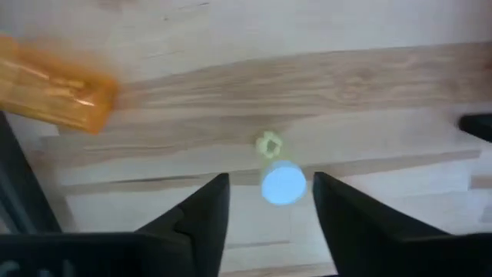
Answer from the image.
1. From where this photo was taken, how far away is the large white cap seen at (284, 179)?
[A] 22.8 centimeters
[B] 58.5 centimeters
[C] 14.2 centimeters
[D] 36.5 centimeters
[C] 14.2 centimeters
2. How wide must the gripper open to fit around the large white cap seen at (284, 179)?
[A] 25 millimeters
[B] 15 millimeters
[A] 25 millimeters
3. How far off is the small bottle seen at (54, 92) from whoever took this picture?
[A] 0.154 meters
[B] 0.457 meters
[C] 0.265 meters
[A] 0.154 meters
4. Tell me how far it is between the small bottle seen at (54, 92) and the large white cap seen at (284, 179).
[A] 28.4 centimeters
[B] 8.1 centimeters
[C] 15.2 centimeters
[C] 15.2 centimeters
